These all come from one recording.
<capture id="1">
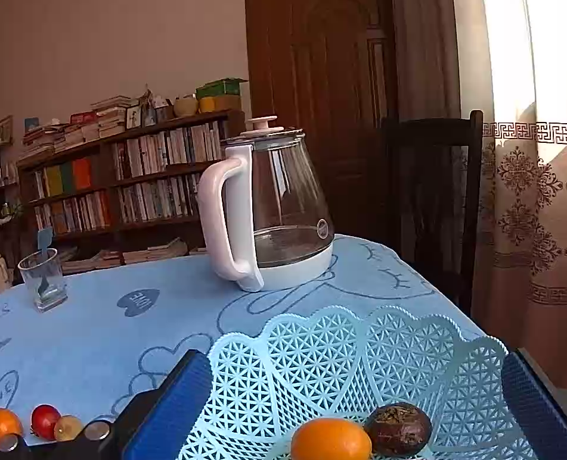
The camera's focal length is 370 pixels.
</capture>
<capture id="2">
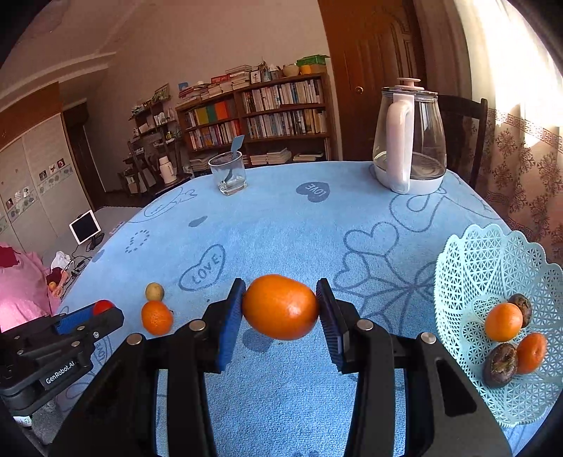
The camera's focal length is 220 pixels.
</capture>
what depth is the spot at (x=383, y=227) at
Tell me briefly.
0.27 meters or so.
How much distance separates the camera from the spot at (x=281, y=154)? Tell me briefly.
The camera is 1.91 meters from the spot at (x=281, y=154).
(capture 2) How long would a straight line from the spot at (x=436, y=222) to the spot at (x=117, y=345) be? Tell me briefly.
About 0.46 meters.
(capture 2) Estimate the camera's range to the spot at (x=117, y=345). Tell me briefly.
Estimated at 0.18 meters.
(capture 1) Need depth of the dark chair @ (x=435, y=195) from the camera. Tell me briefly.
1.21 meters, roughly.
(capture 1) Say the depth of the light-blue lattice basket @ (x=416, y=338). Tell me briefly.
It's about 0.24 meters away.
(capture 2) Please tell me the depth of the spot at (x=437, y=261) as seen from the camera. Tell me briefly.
Looks like 0.14 meters.
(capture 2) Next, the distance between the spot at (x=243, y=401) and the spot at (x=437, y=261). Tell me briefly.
Close to 0.19 meters.
